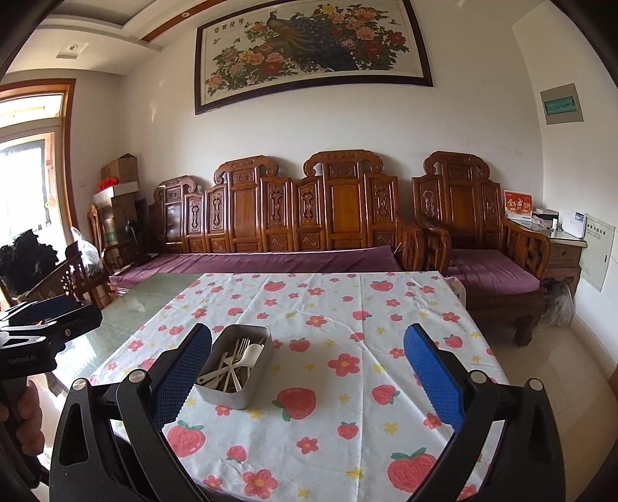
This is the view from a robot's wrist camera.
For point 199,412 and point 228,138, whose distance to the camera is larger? Farther: point 228,138
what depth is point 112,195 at Point 112,195 sits about 4.8 ft away.
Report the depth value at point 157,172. 5.8 ft or so.
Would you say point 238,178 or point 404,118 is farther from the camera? Point 238,178 is the farther one.
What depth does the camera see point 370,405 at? It's 1.2 ft away.
